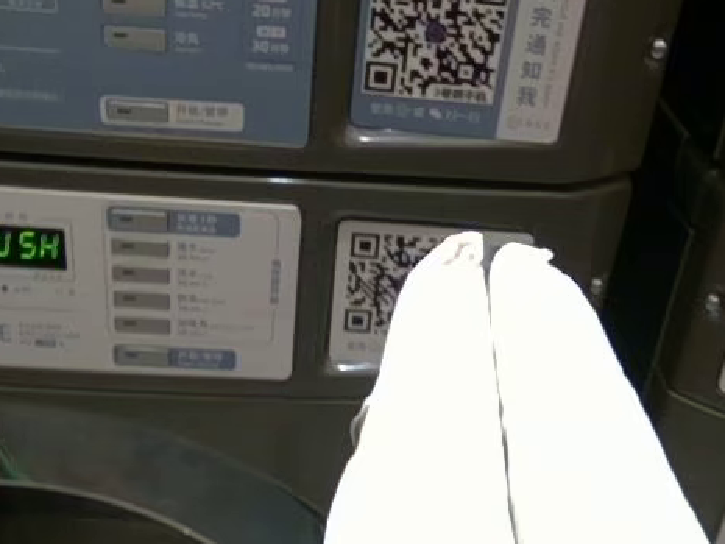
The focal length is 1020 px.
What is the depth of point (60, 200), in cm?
49.4
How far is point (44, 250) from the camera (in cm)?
51.0
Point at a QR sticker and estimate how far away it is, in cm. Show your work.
Location: (435, 35)
Edges: (368, 25), (504, 39)
Apparent size = sqrt((504 - 368)^2 + (39 - 25)^2) = 137 px
Real size: about 6.3 cm
Distance from the camera = focal length * real size / apparent size = 1020 * 6.3 / 137 = 46.9 cm
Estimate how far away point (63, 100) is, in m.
0.464
